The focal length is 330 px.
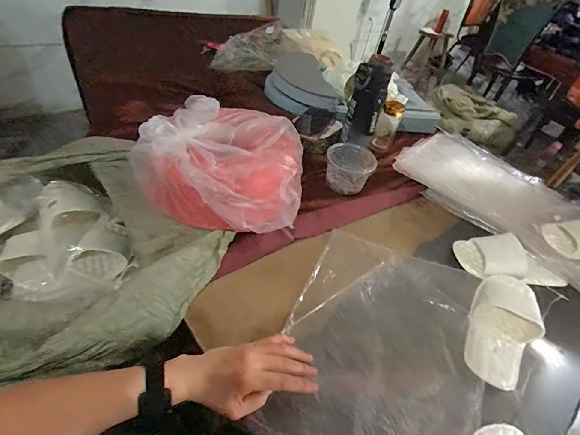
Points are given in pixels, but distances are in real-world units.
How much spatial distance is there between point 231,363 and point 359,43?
100.05 inches

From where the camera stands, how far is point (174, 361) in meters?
0.444

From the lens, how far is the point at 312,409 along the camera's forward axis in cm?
43.4

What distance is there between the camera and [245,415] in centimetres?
41.8

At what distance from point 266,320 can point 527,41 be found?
2568mm

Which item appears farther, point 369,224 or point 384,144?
point 384,144

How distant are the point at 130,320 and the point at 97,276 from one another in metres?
0.210

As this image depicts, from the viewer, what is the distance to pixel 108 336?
474 millimetres

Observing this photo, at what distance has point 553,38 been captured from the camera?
2.090 metres

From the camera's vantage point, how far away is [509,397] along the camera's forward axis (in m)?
0.472

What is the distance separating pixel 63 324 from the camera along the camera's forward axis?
0.484 meters

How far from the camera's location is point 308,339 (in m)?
0.509

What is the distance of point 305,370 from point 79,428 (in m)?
0.267

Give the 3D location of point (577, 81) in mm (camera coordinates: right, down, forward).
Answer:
(1755, -827, 2041)

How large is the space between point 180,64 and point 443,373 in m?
1.135

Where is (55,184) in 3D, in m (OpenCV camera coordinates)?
(-0.496, -0.070, 0.709)

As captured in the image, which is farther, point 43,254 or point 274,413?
point 43,254

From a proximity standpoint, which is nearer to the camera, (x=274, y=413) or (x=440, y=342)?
(x=274, y=413)

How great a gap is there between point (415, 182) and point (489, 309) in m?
0.315

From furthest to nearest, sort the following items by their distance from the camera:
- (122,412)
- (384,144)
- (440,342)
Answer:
(384,144), (440,342), (122,412)

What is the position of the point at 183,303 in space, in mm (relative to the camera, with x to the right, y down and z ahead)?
(-166, 134, 520)

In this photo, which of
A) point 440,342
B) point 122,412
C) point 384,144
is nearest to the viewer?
point 122,412

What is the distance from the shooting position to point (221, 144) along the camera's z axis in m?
0.596
